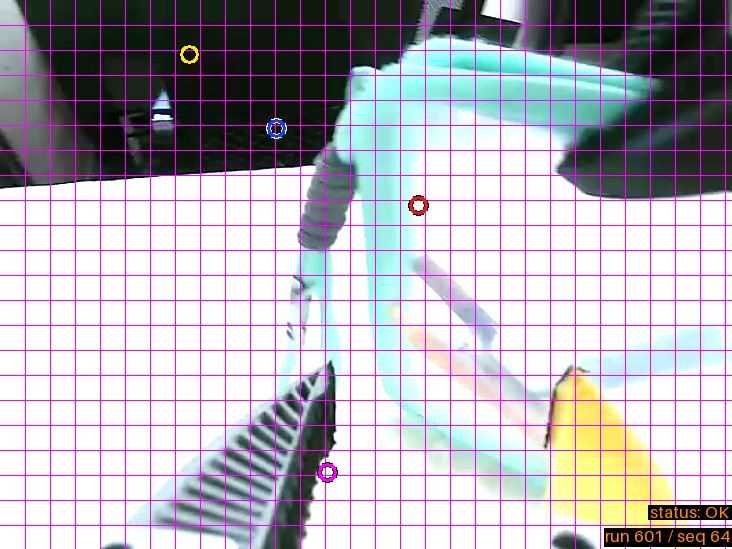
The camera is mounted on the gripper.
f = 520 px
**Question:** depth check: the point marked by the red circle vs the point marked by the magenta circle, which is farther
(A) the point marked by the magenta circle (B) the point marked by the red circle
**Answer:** A

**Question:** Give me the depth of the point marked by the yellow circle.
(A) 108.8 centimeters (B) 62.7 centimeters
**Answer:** B

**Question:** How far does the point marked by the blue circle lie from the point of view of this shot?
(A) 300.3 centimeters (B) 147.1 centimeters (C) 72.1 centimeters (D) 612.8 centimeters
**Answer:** C

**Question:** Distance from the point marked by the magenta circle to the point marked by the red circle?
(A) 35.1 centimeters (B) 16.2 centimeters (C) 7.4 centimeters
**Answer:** B

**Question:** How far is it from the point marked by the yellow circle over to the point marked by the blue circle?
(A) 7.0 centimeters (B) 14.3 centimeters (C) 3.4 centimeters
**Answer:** B

